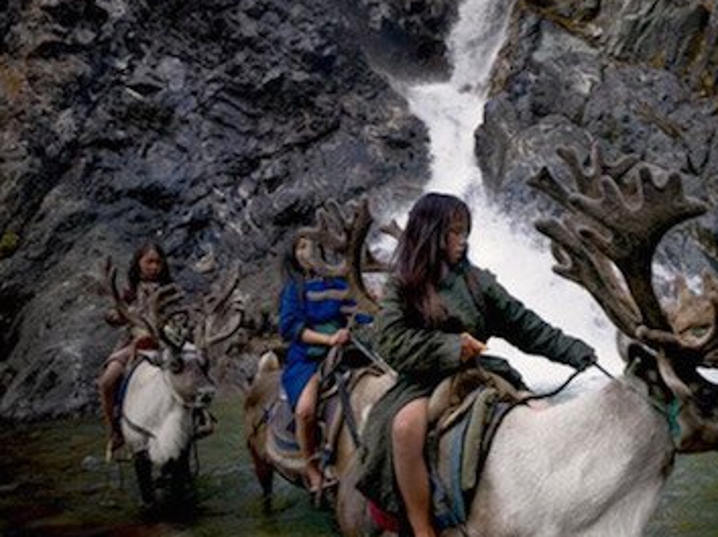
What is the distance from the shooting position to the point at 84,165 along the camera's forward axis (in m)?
22.8

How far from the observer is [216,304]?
974 cm

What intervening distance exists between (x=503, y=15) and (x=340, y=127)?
8.52 meters

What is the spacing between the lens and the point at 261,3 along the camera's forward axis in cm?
2889

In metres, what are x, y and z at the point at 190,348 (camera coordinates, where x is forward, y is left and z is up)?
(8.23, 1.55, -0.73)

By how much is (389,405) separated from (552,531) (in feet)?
3.65

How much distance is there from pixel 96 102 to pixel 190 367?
58.0ft

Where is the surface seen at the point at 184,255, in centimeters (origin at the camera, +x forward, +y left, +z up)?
(2275, 449, 39)

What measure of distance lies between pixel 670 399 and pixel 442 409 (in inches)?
48.3

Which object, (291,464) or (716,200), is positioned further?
(716,200)

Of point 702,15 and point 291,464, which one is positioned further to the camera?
point 702,15

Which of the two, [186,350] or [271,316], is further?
[271,316]

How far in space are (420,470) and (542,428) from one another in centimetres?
67

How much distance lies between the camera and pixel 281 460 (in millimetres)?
7234

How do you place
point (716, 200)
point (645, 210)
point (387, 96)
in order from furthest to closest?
point (387, 96)
point (716, 200)
point (645, 210)

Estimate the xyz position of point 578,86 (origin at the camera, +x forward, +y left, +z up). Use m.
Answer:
(23.34, -6.26, 5.18)

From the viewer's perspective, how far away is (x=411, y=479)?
4474 mm

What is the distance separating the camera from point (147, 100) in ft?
81.9

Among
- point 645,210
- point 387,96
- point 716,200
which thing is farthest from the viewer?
point 387,96

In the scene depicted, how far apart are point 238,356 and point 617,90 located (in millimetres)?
12519

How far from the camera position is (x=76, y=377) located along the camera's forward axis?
16670 mm

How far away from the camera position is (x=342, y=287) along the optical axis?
7344 millimetres

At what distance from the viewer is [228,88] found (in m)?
26.8
